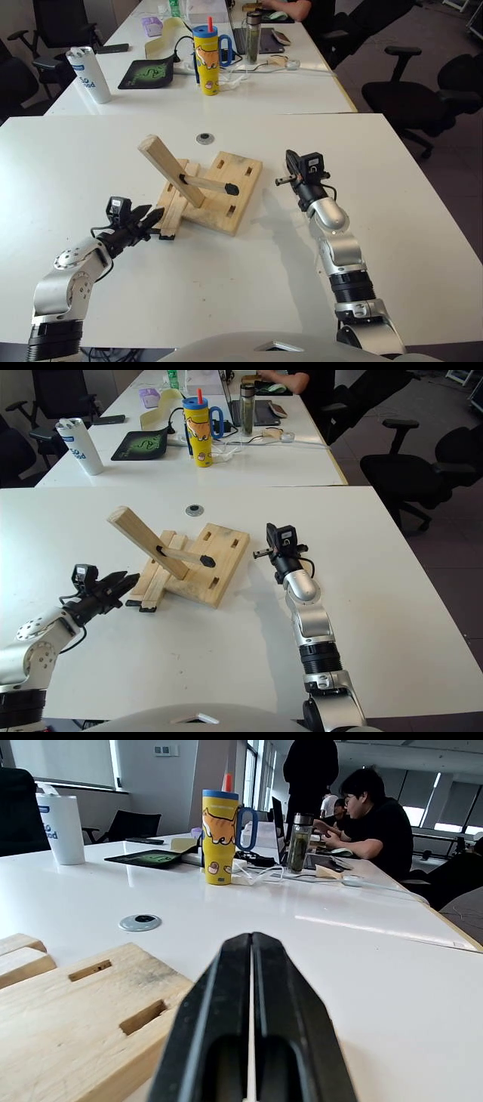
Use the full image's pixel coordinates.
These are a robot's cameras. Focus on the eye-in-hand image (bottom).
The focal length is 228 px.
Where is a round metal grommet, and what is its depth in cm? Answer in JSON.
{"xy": [139, 921], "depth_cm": 35.2}
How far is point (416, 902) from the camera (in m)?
0.593
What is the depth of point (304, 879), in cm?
70.0
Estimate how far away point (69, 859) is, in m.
0.618
